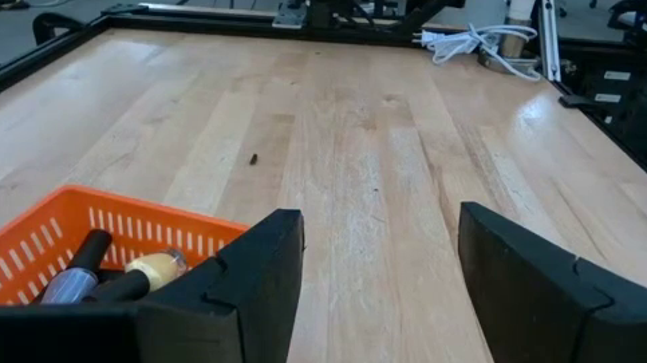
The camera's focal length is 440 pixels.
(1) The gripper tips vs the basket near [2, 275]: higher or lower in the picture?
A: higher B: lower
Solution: A
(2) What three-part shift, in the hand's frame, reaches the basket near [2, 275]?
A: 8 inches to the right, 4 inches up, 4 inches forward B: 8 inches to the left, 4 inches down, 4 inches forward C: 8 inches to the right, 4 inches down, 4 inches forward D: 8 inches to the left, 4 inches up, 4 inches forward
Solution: B
